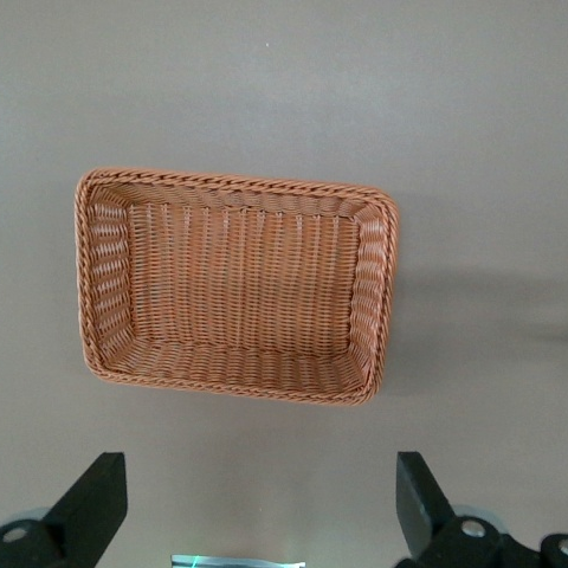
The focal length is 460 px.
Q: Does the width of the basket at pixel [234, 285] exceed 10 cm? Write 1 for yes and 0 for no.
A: 1
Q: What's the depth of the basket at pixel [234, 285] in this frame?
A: 55.5 cm
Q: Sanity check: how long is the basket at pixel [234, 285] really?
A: 33.1 cm
